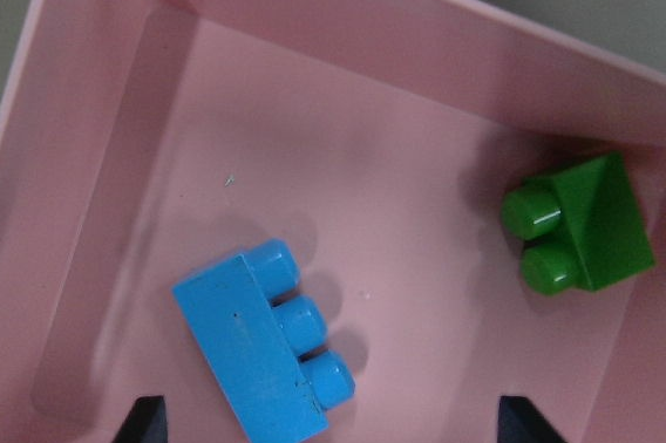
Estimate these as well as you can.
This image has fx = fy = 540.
[request] What size is the blue block @ [252, 340] along its longest edge?
(A) 0.028 m
(B) 0.095 m
(C) 0.015 m
(D) 0.051 m
[reply] B
[request] teleop here, will the blue block @ [252, 340] fit between the pads at 0.032 m open?
(A) No
(B) Yes
[reply] A
[request] Estimate depth: the blue block @ [252, 340].
(A) 0.466 m
(B) 0.260 m
(C) 0.145 m
(D) 0.081 m
[reply] B
[request] How far back from the lens is the green block @ [576, 215]?
(A) 0.079 m
(B) 0.119 m
(C) 0.271 m
(D) 0.180 m
[reply] C
